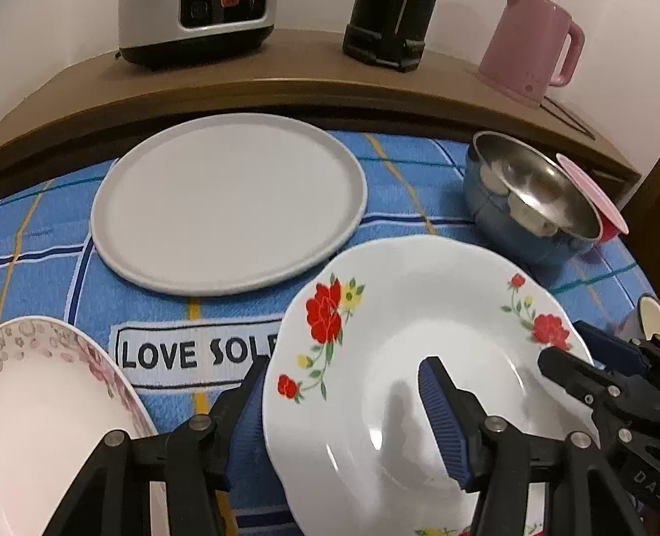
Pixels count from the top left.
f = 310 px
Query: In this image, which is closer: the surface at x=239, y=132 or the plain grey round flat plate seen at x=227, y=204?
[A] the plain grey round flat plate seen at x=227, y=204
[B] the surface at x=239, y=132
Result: A
